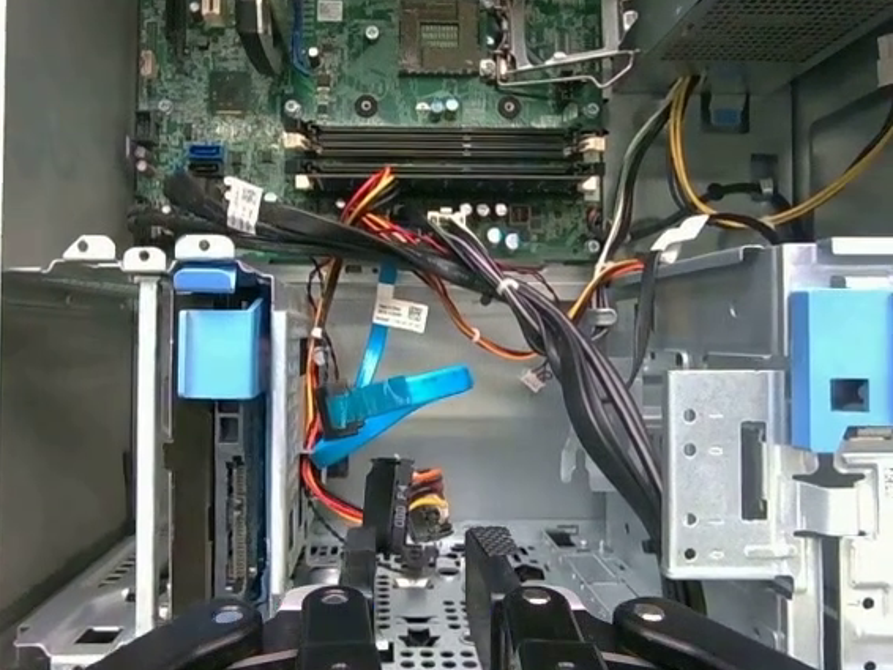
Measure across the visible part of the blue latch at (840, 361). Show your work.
Real size ≈ 4.3 cm
Edge pixels: (840, 287), (840, 443)
Apparent size = 443 − 287 = 156 px
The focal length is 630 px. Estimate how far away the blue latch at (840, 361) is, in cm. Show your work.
Distance = focal length × real size ÷ apparent size = 630 × 4.3 ÷ 156 = 17.4 cm
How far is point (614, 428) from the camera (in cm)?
22.2
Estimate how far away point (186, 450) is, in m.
0.19
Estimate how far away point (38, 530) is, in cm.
23.0
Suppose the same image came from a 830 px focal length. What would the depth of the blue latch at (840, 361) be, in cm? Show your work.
Distance = focal length × real size ÷ apparent size = 830 × 4.3 ÷ 156 = 22.9 cm
